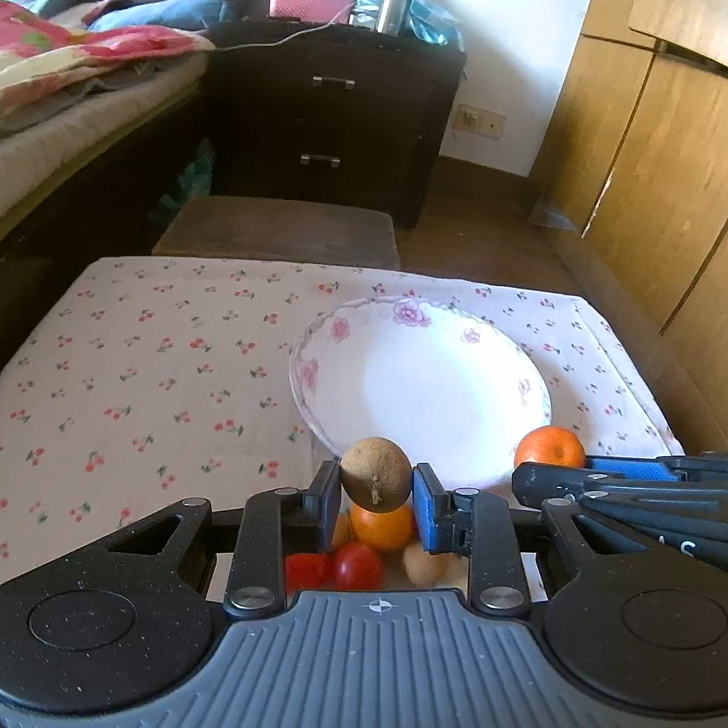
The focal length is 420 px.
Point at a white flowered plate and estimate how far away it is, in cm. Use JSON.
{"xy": [414, 372], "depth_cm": 32.7}
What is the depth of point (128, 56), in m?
0.374
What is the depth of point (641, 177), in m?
0.792
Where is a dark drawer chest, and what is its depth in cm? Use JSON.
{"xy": [338, 114], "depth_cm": 82.3}
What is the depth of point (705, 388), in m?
0.640
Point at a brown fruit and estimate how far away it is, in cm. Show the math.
Location: (376, 471)
Edges: (376, 437), (376, 512)
Span in pixels = 512 − 437 = 75 px
Actual span ≈ 2.7 cm
Distance = focal length × actual span ÷ span in pixels = 420 × 2.7 ÷ 75 = 15.1 cm
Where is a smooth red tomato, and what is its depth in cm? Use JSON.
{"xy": [357, 568], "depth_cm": 19.5}
